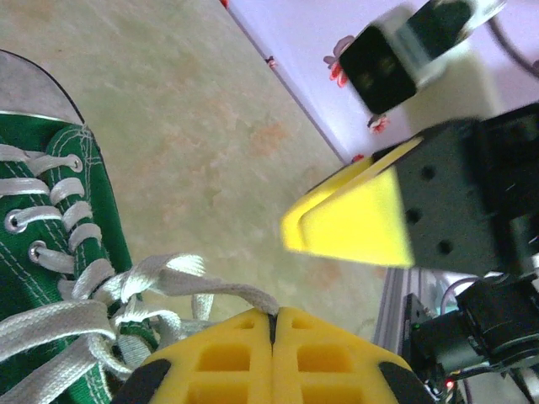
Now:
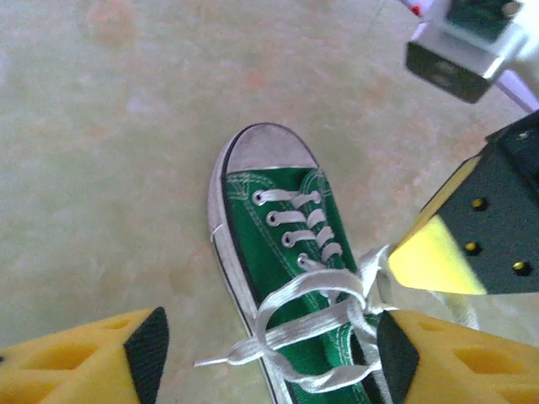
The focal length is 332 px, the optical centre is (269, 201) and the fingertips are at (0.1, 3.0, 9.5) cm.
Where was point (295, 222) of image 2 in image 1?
[29, 194]
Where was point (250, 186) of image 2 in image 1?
out of view
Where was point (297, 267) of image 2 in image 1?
[29, 261]
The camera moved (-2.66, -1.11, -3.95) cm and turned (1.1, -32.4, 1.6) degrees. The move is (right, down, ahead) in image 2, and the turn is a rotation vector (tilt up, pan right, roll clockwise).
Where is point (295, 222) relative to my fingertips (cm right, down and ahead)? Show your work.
In image 1: (29, 194)
Lens distortion: small
Corrected for the turn = (29, 194) rotated by (-1.1, 32.4, -1.6) degrees = (249, 204)
Disparity in x = 249 - 295 = -46 px
Pixels from centre = 249 - 269 = -20 px
Depth = (focal length * move right - pixels from centre * move ahead) / disparity = (332 * (-2.66) - (-20) * (-3.95)) / (-46) = (-883.12 - 79) / (-46) = -962.12 / (-46) = 20.9 cm
Right of the camera = (x - centre x) * depth / focal length = (295 - 269) * 20.9 / 332 = 1.6 cm
Down from the camera = (y - centre y) * depth / focal length = (222 - 201) * 20.9 / 332 = 1.3 cm
From the fingertips = (right, down, depth) - fingertips = (1.6, 1.3, 20.9) - (0.1, 3.0, 9.5) = (1.5, -1.7, 11.4) cm
Would closing now pinch that exact spot? no
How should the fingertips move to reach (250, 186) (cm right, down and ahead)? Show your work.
In image 1: out of view, so can't triangulate
Estimated depth ≈ 21.7 cm
Right of the camera = (x - centre x) * depth / focal length = (250 - 269) * 21.7 / 332 = -1.2 cm
Down from the camera = (y - centre y) * depth / focal length = (186 - 201) * 21.7 / 332 = -1.0 cm
From the fingertips = (right, down, depth) - fingertips = (-1.2, -1.0, 21.7) - (0.1, 3.0, 9.5) = (-1.3, -4.0, 12.2) cm
Would closing now pinch that exact spot? no
